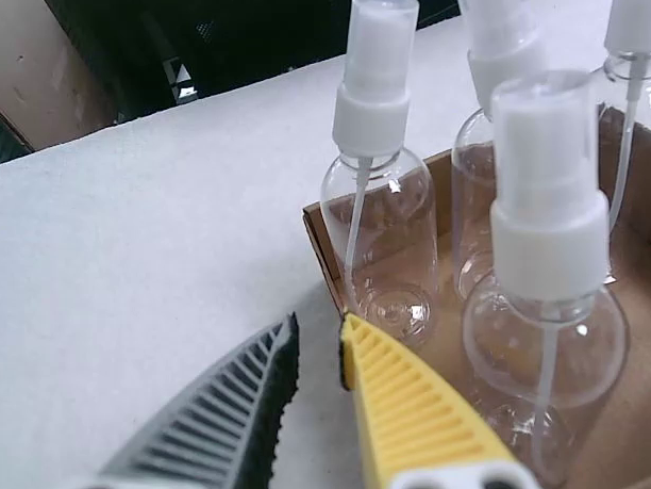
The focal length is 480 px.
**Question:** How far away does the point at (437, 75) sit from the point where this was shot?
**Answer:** ~13.9 in

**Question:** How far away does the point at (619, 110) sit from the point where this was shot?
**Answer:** ~6.5 in

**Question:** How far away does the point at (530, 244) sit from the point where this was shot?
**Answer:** ~3.7 in

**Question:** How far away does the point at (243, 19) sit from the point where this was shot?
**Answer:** ~19.1 in

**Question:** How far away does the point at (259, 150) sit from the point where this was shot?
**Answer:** ~13.5 in

